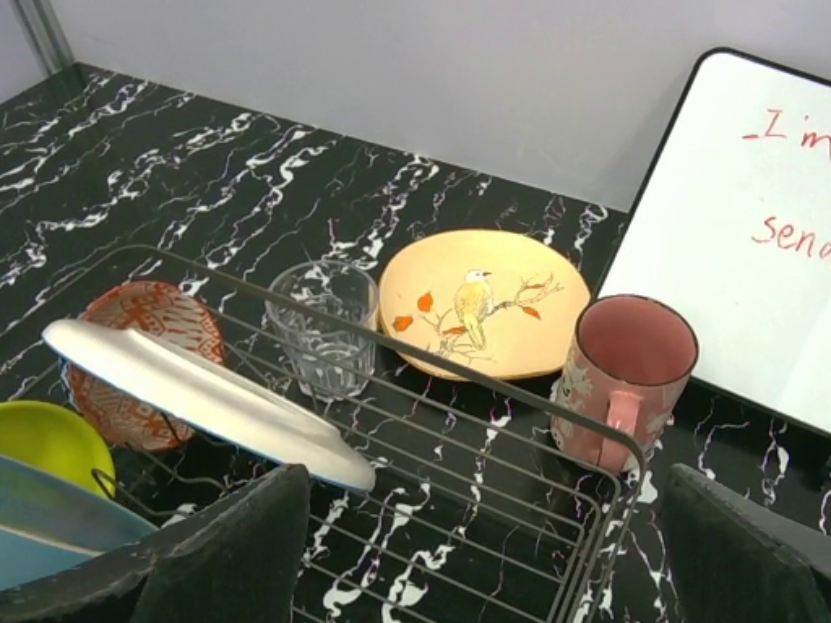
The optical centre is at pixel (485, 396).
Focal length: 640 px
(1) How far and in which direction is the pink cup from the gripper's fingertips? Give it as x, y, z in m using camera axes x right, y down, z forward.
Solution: (0.109, -0.048, 0.317)
